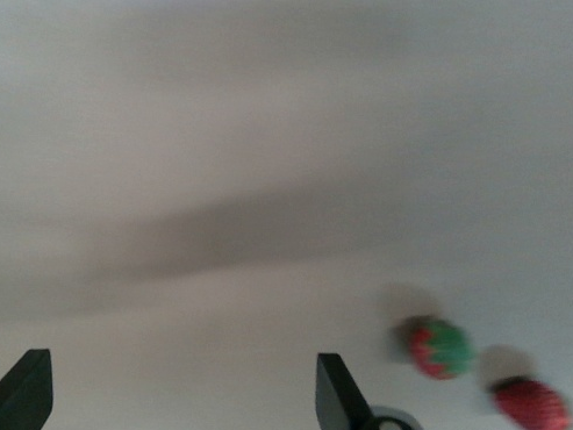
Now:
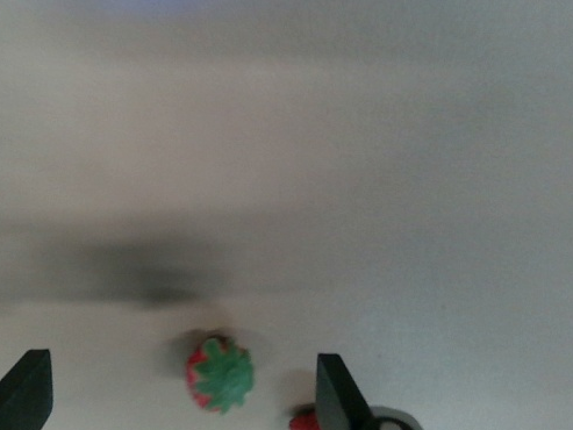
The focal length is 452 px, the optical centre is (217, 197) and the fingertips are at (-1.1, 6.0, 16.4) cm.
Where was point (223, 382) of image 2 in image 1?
[452, 352]
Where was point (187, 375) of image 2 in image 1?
[413, 351]
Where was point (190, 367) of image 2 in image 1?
[416, 343]
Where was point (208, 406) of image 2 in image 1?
[439, 374]
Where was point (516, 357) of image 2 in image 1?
out of view
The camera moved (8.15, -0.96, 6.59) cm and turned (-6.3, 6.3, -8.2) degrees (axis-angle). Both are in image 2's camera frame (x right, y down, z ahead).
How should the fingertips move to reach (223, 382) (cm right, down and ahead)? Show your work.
Same point in image 1: (452, 352)
Lens distortion: small
Without the rotation = (452, 352) rotated by (6.3, -6.3, 8.2) degrees = (367, 318)
Shift in x = 367 − 223 = 144 px
Pixels from centre = 367 − 217 = 150 px
Depth = (focal length × move right − pixels from centre × move ahead) / shift = (452 × 8.15 − 150 × 6.59) / 144 = (3683.8 − 988.5) / 144 = 2695.3 / 144 = 18.7 cm
Right of the camera = (x − centre x) × depth / focal length = (223 − 217) × 18.7 / 452 = 0.2 cm
Down from the camera = (y − centre y) × depth / focal length = (382 − 197) × 18.7 / 452 = 7.7 cm
From the fingertips = (right, down, depth) − fingertips = (0.2, 7.7, 18.7) − (-1.1, 6.0, 16.4) = (1.3, 1.7, 2.3) cm
Between the fingers? no
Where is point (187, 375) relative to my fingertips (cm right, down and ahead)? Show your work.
Same point in image 1: (413, 351)
Lens distortion: small
Without the rotation = (413, 351) rotated by (6.3, -6.3, 8.2) degrees = (333, 314)
Shift in x = 333 − 187 = 146 px
Pixels from centre = 333 − 217 = 116 px
Depth = (focal length × move right − pixels from centre × move ahead) / shift = (452 × 8.15 − 116 × 6.59) / 146 = (3683.8 − 764.44) / 146 = 2919.36 / 146 = 20.0 cm
Right of the camera = (x − centre x) × depth / focal length = (187 − 217) × 20.0 / 452 = -1.3 cm
Down from the camera = (y − centre y) × depth / focal length = (375 − 197) × 20.0 / 452 = 7.9 cm
From the fingertips = (right, down, depth) − fingertips = (-1.3, 7.9, 20.0) − (-1.1, 6.0, 16.4) = (-0.2, 1.9, 3.6) cm
Between the fingers? no
